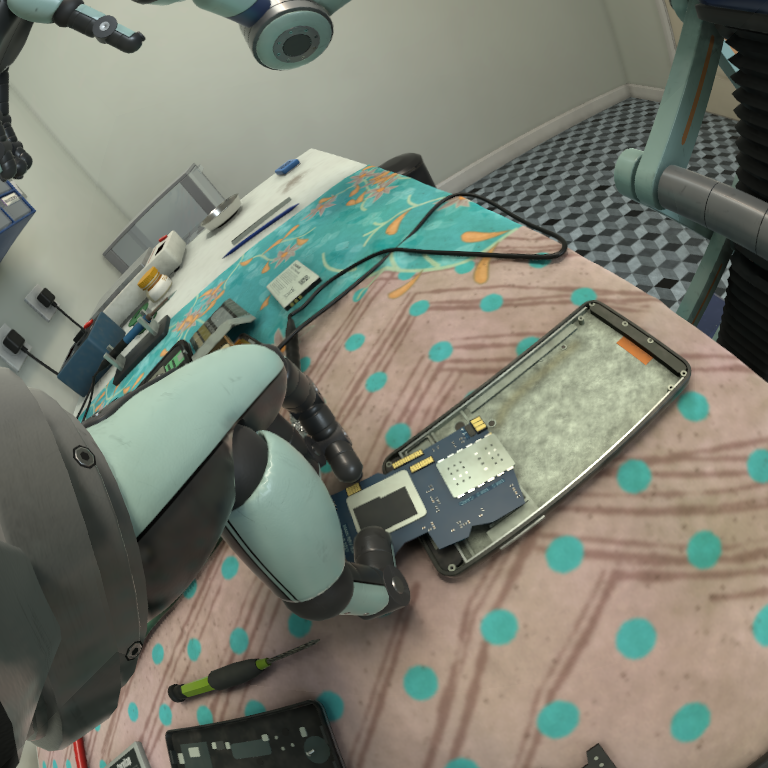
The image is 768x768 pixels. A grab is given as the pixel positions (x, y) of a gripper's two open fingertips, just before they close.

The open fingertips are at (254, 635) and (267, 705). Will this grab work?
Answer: Yes

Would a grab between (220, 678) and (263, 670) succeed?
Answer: No

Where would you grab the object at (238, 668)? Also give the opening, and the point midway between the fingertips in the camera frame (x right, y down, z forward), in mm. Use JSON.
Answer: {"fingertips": [[234, 646], [248, 704]], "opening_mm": 35, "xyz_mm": [-75, 153, 159]}

